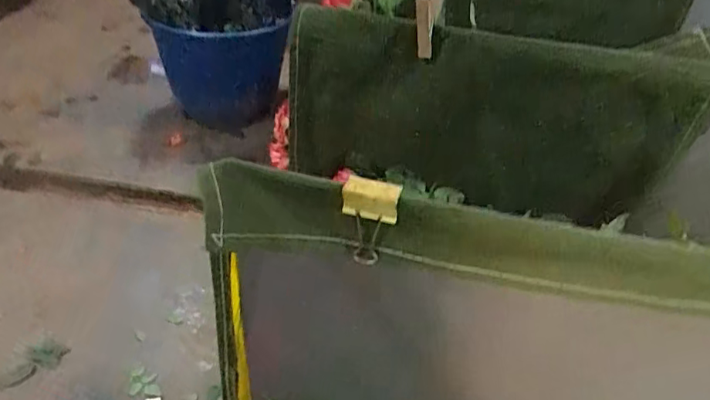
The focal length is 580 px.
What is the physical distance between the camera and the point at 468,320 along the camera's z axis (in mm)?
385

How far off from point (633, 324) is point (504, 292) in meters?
0.091

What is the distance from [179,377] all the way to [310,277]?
1.233 metres

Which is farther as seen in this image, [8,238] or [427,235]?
[8,238]

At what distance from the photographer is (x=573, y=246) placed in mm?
309

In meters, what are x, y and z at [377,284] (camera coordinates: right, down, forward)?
(0.015, 0.054, 0.371)

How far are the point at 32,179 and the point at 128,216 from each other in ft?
1.051

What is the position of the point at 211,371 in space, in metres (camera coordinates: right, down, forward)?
(-0.362, 0.432, 1.465)

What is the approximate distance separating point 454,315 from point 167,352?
1.314m

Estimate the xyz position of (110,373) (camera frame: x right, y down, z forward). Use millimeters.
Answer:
(-632, 449, 1501)

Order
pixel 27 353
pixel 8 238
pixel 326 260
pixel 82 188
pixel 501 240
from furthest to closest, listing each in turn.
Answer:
pixel 82 188 → pixel 8 238 → pixel 27 353 → pixel 326 260 → pixel 501 240

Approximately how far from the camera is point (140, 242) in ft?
5.538

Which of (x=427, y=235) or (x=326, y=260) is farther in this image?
(x=326, y=260)

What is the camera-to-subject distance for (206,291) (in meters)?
1.575

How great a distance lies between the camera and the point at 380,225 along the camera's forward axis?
12.98 inches

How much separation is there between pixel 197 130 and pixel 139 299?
0.536 metres

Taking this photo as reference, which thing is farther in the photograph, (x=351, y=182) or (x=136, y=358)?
(x=136, y=358)

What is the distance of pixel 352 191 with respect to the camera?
1.029 ft

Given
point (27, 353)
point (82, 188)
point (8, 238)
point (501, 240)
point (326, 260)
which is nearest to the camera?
point (501, 240)

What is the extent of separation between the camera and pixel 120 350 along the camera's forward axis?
5.029 feet

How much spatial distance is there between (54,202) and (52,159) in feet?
0.712

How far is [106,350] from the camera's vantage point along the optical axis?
1.518 meters

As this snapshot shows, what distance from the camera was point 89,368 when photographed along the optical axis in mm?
1495
